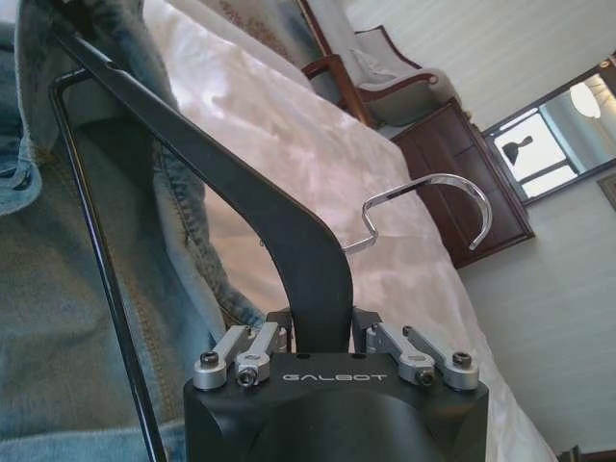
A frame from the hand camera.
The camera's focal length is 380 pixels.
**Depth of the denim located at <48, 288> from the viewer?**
0.30 m.

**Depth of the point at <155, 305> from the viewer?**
0.37 m.

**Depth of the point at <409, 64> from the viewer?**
3.41 m.

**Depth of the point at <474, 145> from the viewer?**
2.76 m.

